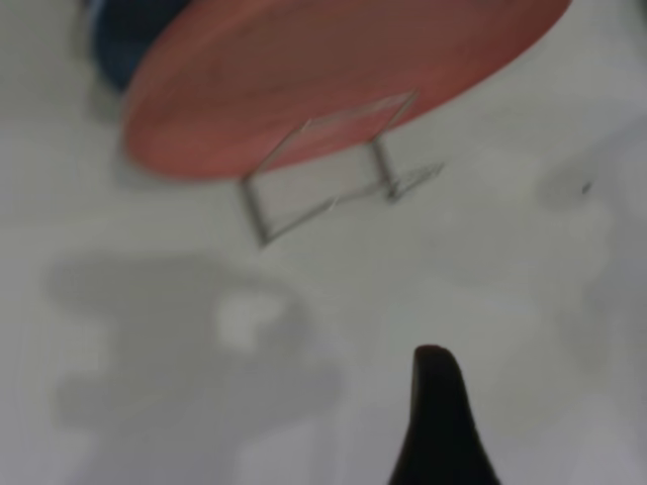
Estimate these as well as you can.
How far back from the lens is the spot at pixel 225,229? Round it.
36 cm

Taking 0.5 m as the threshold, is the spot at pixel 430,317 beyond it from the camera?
no

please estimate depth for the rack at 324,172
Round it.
38 cm

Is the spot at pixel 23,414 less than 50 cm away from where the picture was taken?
yes

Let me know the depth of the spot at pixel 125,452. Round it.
34 cm

